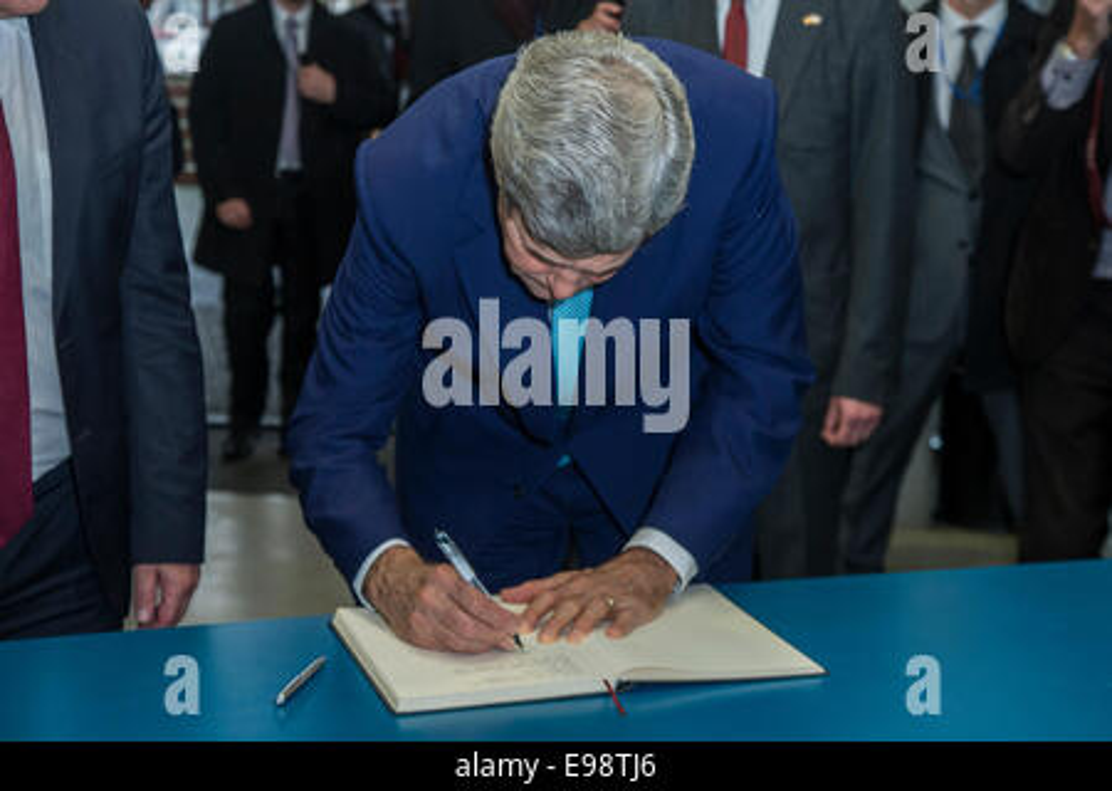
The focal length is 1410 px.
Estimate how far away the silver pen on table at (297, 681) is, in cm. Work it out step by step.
Edges: (275, 704), (325, 656)
True size ≈ 7.0 cm
Apparent size = √((325 − 275)² + (704 − 656)²) = 69 px
Depth = focal length × true size ÷ apparent size = 1410 × 7.0 ÷ 69 = 143.0 cm
